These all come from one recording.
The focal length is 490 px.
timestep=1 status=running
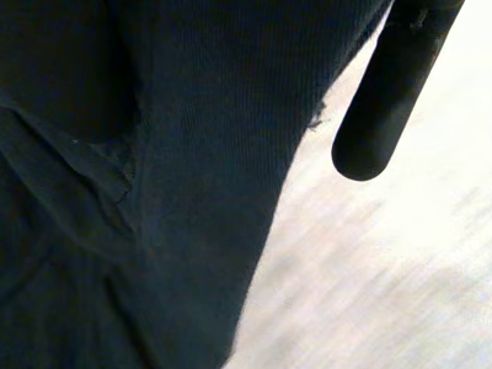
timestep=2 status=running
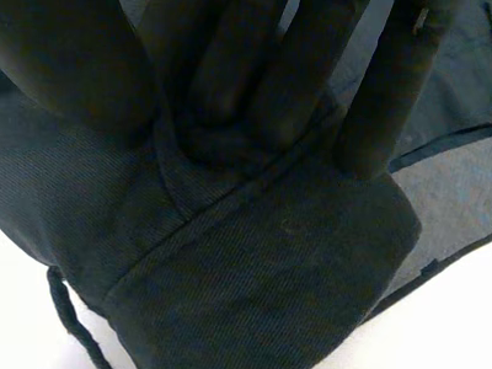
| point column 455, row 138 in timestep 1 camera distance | 584mm |
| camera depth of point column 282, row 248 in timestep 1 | 560mm |
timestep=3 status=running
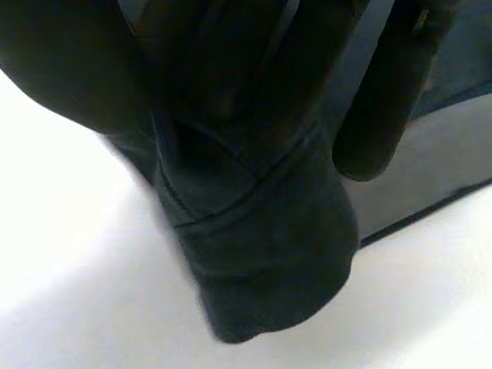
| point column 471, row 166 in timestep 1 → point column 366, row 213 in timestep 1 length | 132mm |
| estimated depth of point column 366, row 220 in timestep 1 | 566mm |
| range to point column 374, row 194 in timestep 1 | 575mm |
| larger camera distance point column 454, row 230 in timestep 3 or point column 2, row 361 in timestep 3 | point column 454, row 230 in timestep 3 |
